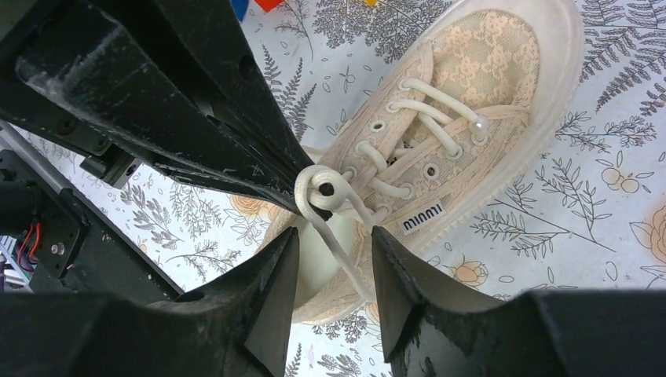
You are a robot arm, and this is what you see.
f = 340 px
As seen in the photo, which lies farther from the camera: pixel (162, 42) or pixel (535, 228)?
Seen from the camera, of pixel (162, 42) and pixel (535, 228) the further one is pixel (535, 228).

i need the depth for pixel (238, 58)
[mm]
In camera coordinates, pixel (238, 58) has a depth of 108 mm.

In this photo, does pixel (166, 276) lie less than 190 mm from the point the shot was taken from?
no

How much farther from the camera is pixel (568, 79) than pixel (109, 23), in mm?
Along the viewing axis, pixel (568, 79) lies beyond pixel (109, 23) by 100 mm.

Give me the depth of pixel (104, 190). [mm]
Pixel (104, 190) lies at roughly 367 mm from the camera.

